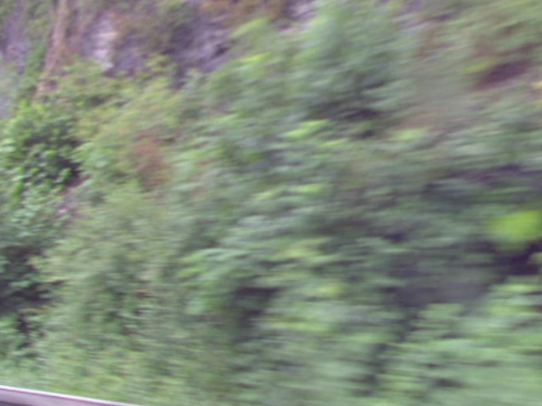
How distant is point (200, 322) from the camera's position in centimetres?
793

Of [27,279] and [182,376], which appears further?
[27,279]

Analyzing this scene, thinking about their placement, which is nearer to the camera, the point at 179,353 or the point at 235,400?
the point at 235,400

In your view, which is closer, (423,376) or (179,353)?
(423,376)

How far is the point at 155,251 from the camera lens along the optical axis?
876 centimetres

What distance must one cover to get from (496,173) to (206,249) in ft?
7.97

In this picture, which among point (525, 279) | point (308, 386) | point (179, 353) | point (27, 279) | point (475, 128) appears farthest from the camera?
point (27, 279)

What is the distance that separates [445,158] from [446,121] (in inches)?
12.8

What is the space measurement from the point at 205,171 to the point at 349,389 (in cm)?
347

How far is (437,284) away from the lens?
19.5 ft

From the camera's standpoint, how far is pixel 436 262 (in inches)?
221

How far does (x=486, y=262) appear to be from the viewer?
565 cm

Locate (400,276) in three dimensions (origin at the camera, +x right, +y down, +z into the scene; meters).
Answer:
(0.98, 0.53, 6.11)

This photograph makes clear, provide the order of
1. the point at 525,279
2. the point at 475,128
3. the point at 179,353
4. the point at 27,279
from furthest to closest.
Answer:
the point at 27,279
the point at 179,353
the point at 475,128
the point at 525,279

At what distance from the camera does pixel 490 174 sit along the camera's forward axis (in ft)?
21.3

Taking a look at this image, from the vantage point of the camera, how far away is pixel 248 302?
6.67 metres

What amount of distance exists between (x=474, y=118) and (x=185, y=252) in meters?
3.03

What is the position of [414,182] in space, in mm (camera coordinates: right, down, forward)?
(1097, -149, 6168)

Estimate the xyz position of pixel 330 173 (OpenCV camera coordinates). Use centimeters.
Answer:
(51, -24, 690)

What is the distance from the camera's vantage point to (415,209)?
6.16 m

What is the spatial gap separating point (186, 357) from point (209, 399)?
3.08 ft

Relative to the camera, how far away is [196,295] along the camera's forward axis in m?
7.12

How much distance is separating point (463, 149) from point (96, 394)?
3989 mm
